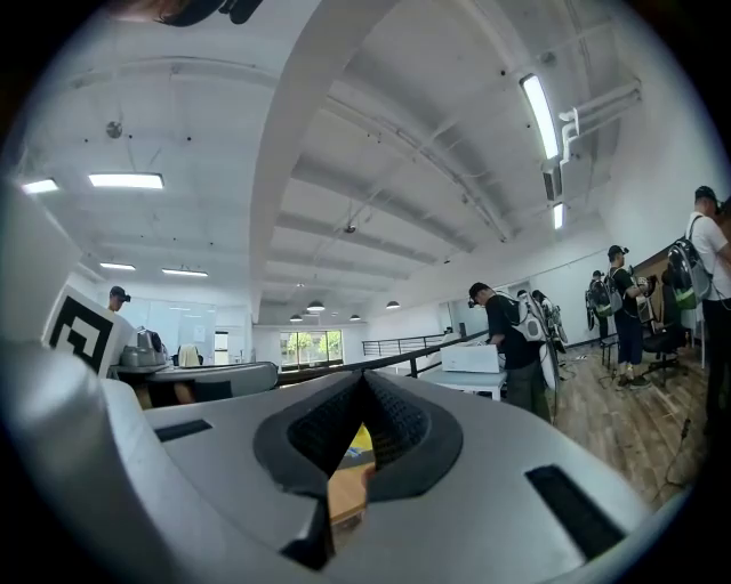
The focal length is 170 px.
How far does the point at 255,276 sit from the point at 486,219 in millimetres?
4572

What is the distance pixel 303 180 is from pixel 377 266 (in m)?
4.063

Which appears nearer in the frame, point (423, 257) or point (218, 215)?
point (218, 215)

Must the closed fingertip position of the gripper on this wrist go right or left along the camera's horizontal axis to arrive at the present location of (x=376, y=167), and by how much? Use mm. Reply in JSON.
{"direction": "right", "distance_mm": 153}

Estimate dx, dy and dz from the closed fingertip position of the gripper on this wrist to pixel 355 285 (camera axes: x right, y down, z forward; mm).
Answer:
(-423, -161, 6671)

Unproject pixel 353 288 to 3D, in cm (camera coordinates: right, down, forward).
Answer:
(-51.5, -1.7, 671.7)

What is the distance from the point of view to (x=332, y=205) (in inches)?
121.28

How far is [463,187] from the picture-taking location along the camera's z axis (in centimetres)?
238.1

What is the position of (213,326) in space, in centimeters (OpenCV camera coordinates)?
(-438.3, 109.8, 391.0)

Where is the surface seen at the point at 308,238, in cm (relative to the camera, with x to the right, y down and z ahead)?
(-140.2, -120.5, 399.4)

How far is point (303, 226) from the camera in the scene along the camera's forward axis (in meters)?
3.434

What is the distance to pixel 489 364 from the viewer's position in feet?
4.019

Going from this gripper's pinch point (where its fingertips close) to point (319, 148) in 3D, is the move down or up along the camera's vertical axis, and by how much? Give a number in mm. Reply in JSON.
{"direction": "up", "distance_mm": 1934}

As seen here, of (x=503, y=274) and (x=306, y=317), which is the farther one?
(x=306, y=317)

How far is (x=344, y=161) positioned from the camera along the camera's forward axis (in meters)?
2.150

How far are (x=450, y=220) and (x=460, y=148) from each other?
6.729 ft

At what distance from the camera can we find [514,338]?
44.85 inches

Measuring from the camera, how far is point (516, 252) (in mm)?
4041

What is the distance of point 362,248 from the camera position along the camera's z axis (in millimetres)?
4660

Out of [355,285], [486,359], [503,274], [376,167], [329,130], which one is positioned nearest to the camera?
[486,359]

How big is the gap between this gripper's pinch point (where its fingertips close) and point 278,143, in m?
1.028

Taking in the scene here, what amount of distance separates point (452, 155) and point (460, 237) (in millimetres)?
2960

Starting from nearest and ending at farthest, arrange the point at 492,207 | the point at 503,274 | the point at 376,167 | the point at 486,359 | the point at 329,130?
1. the point at 486,359
2. the point at 329,130
3. the point at 376,167
4. the point at 492,207
5. the point at 503,274

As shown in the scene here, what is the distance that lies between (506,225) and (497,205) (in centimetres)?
94.9

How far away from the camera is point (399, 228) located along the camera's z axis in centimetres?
402.2

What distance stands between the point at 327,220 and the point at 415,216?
1.890 metres
